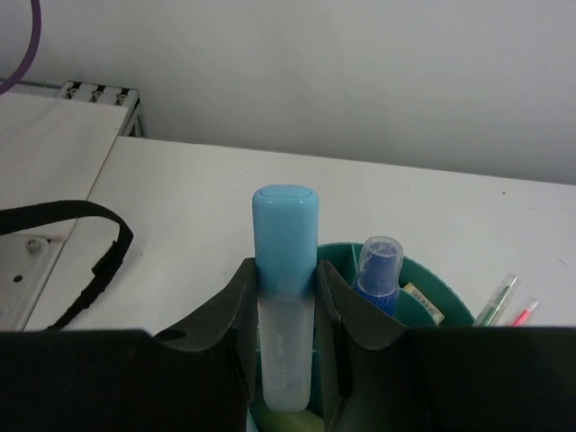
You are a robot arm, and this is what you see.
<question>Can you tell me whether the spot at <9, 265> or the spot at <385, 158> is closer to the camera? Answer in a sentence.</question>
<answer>It's the spot at <9, 265>.</answer>
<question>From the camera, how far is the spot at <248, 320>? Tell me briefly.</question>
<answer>0.098 meters or so.</answer>
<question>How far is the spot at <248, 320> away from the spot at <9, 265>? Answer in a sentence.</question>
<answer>I'd say 0.283 meters.</answer>
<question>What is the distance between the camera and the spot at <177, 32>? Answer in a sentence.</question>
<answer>The camera is 0.423 meters from the spot at <177, 32>.</answer>
